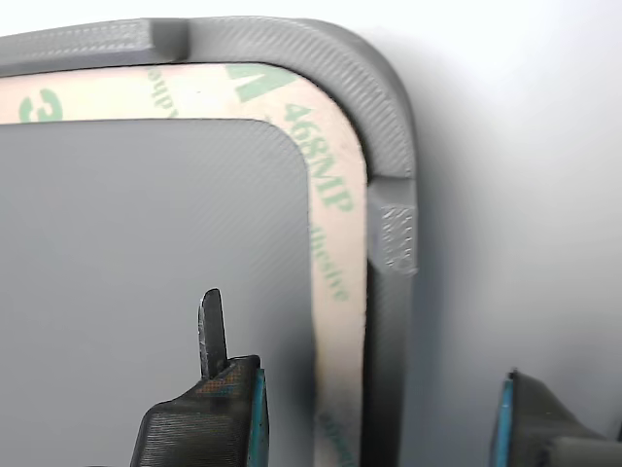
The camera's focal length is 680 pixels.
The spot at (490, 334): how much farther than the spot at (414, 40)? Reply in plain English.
The spot at (490, 334) is 2.7 cm farther back.
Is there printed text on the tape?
Yes, the tape has printed text on it.
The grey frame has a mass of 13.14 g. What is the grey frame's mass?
13.14 g
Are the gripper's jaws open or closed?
The gripper's jaws are open.
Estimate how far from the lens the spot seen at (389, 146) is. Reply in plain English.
I'd say 12.5 cm.
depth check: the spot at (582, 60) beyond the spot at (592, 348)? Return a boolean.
False
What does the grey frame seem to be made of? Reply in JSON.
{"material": "plastic"}
